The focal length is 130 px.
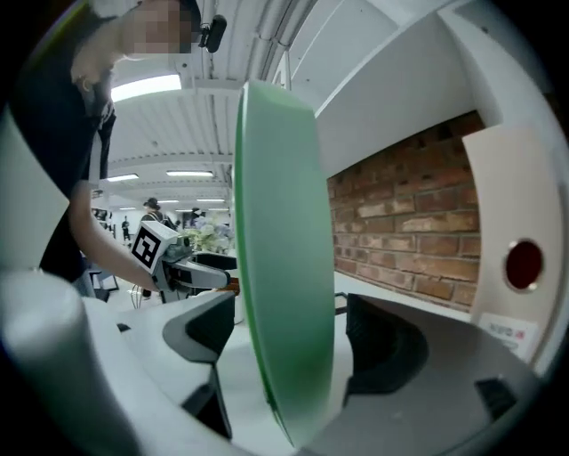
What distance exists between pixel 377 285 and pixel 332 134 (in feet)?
1.658

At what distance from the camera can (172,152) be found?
233.4 centimetres

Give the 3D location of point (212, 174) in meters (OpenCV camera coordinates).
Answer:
(-1.994, -1.478, 3.140)

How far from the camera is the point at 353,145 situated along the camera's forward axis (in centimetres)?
32.6

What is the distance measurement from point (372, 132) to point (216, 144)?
10.451ft

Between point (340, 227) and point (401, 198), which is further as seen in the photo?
point (340, 227)

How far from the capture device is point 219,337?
7.8cm

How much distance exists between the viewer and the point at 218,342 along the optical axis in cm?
7.6

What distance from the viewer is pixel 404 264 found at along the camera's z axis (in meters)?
0.326

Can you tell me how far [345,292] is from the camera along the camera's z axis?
0.468m

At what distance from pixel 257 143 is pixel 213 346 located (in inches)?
6.13

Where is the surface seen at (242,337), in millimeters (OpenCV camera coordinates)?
(-92, 218, 224)

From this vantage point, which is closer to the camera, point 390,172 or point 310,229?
point 310,229

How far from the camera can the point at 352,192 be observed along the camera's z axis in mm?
530

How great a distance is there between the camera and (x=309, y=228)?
9.9 cm

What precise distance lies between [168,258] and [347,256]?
61.3 cm

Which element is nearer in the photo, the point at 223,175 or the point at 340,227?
the point at 340,227

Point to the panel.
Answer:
(280, 267)
